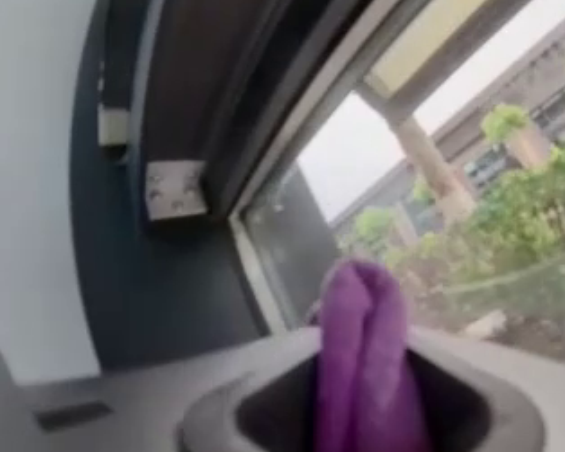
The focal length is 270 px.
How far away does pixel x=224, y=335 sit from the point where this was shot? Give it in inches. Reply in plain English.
About 7.6 in from the camera.
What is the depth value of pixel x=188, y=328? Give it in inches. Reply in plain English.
Close to 7.2 in.
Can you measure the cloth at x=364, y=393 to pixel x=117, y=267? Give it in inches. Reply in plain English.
roughly 6.7 in
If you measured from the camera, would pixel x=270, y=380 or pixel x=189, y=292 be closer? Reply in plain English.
It's pixel x=270, y=380.
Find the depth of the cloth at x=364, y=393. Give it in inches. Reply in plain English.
It's about 3.0 in away.
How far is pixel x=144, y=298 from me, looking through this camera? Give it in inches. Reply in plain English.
It's about 7.0 in away.
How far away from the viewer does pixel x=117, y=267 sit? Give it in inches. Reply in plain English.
Pixel x=117, y=267 sits about 7.0 in away.
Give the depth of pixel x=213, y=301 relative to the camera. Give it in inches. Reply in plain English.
Approximately 7.8 in.
